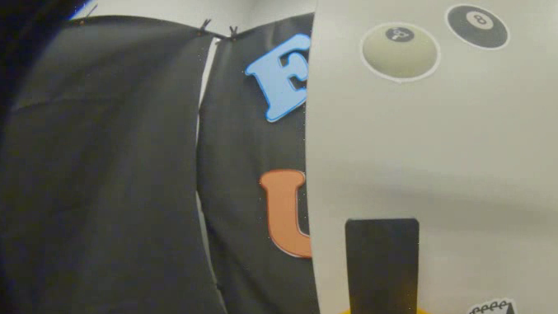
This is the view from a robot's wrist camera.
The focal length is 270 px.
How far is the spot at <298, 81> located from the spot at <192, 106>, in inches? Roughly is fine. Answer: It comes to 17 inches.
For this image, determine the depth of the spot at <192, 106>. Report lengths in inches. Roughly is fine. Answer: 39 inches, roughly.
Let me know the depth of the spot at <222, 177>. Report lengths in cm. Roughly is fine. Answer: 93 centimetres, roughly.
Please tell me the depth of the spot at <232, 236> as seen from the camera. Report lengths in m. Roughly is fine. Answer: Approximately 0.89 metres.
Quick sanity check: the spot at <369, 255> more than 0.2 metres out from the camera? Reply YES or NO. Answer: NO.
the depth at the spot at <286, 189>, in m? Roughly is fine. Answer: Approximately 0.80 metres.
